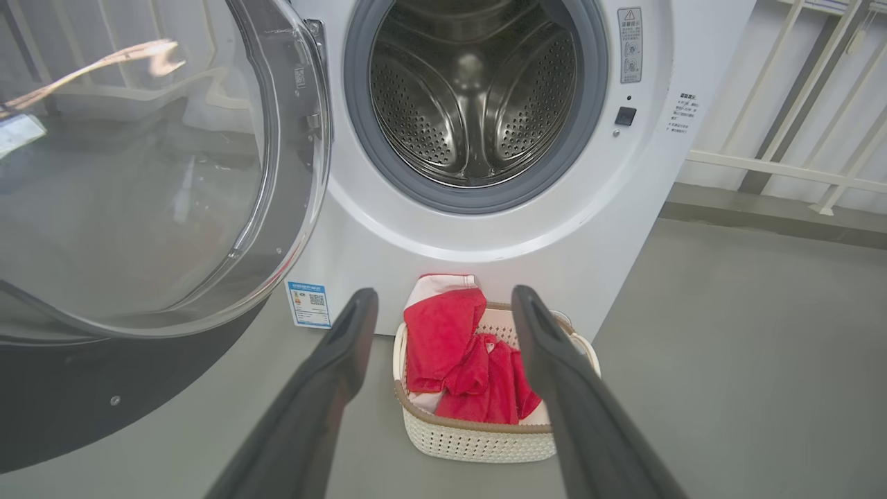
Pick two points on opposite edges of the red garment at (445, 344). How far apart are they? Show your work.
Real size ≈ 12.8 cm
Edges: (444, 292), (447, 374)
Size in pixels = √((447 − 444)² + (374 − 292)²) = 82 px
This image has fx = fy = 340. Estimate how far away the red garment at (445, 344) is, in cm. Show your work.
Depth = focal length × real size / size in pixels = 340 × 12.8 / 82 = 53.1 cm
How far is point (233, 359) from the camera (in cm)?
62.3
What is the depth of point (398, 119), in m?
0.48
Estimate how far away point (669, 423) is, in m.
0.57
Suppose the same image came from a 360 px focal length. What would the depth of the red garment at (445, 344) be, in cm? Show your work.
Depth = focal length × real size / size in pixels = 360 × 12.8 / 82 = 56.2 cm
